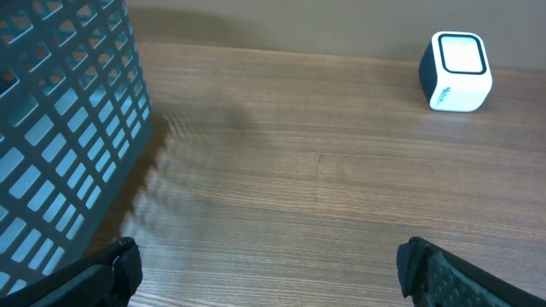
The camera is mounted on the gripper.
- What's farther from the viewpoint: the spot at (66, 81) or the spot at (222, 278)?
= spot at (222, 278)
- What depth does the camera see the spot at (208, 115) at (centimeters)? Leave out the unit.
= 48
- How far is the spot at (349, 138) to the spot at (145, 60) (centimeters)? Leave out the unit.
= 45
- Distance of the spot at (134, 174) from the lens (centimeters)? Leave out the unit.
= 40
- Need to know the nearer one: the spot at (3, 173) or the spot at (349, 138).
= spot at (3, 173)
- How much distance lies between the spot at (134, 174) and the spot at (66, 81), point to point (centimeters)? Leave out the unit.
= 18
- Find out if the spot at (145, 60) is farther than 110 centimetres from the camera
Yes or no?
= no
